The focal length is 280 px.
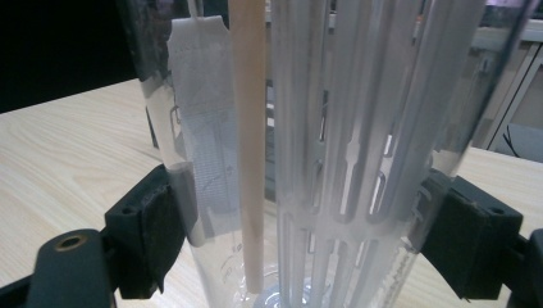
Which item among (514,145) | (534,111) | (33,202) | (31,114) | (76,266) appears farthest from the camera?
(514,145)

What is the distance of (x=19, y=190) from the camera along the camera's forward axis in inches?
12.03

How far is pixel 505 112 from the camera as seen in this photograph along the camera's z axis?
128.7 centimetres

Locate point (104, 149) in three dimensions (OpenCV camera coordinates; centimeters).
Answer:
(-23.0, -0.7, 38.2)

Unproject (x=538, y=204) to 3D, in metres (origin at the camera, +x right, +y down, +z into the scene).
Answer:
(0.301, 0.056, 0.310)

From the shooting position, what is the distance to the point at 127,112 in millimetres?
490

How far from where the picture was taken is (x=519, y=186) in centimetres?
34.0

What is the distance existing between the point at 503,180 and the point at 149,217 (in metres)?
0.432

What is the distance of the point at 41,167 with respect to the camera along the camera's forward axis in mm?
342

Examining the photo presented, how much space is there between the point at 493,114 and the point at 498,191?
4.270ft

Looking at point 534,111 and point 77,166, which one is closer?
point 77,166

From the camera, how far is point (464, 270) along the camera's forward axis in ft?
0.229

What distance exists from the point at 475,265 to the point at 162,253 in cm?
7.9

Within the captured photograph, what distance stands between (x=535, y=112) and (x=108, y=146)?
5.455 ft

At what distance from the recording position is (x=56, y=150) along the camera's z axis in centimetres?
37.8

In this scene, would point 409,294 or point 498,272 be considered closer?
point 498,272

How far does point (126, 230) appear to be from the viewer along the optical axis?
64mm
